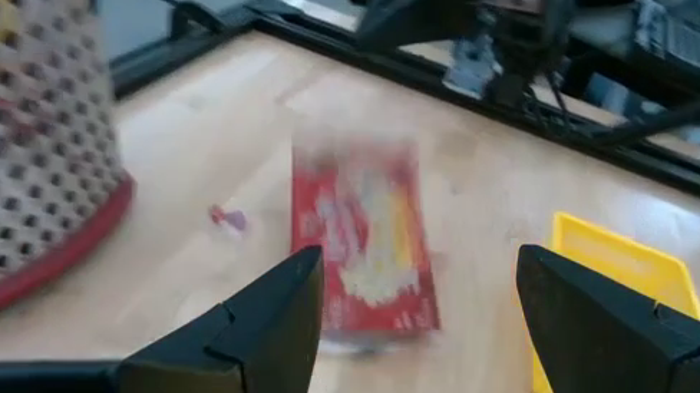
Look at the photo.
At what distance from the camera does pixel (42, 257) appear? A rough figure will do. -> ~282 mm
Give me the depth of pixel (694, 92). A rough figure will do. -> ~684 mm
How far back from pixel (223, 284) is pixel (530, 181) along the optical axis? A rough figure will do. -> ~182 mm
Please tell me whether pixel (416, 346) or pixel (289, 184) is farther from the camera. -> pixel (289, 184)
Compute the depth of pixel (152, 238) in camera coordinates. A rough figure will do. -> ~349 mm
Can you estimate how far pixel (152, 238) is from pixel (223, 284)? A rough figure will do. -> ~66 mm
